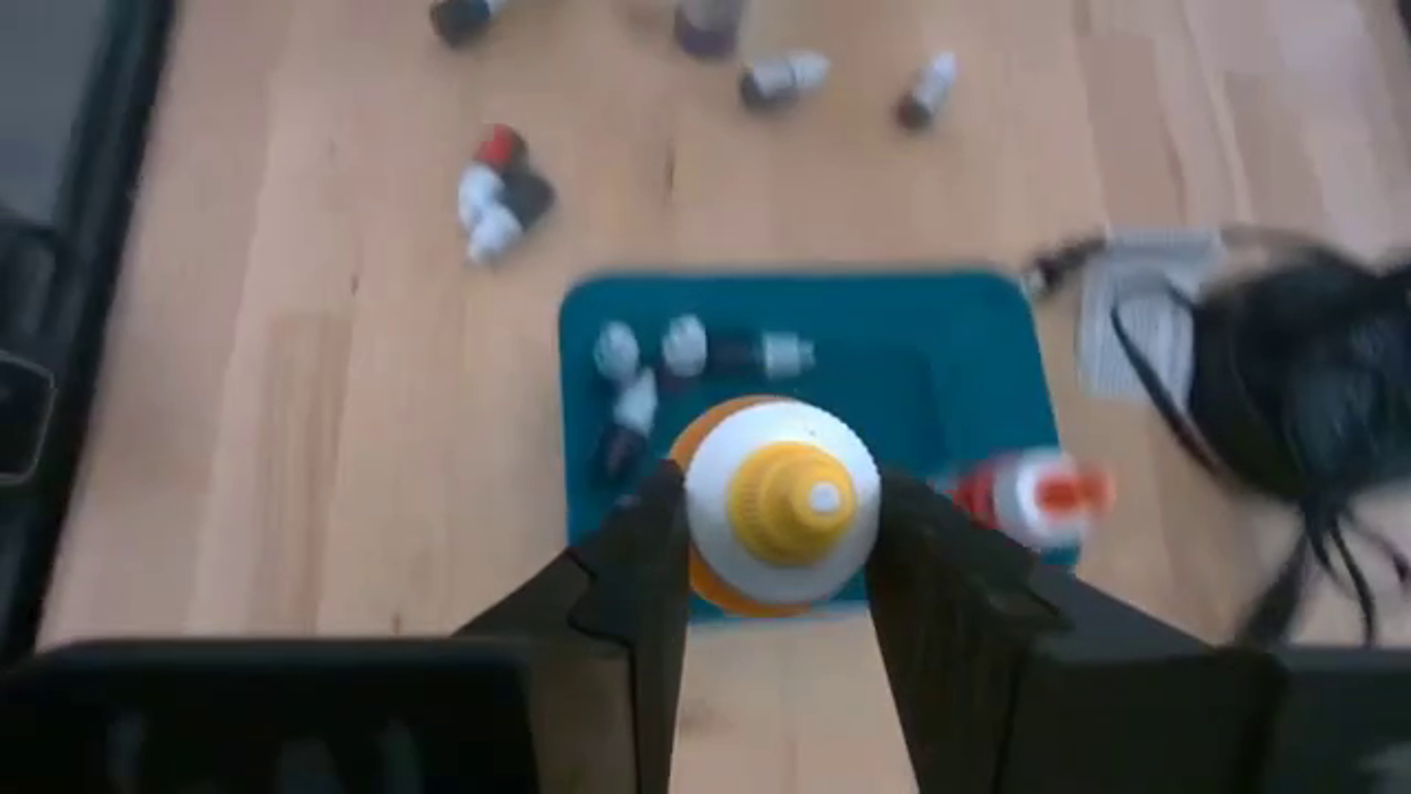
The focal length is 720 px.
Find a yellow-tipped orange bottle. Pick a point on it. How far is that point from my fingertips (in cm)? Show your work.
Where the fingertips would meet: at (774, 519), depth: about 10.9 cm
Yellow-tipped orange bottle: at (777, 464), depth: about 9.2 cm
Ahead = object depth - fingertip depth = 9.2 - 10.9 = -1.7 cm
Right of the fingertips: about -0.1 cm
Down from the fingertips: about -1.0 cm
Distance = sqrt(ahead^2 + right^2 + down^2) = sqrt((-1.7)^2 + (-0.1)^2 + (-1.0)^2) = 2.0 cm
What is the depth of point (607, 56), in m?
0.360
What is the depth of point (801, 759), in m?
0.287
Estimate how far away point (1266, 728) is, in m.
0.037
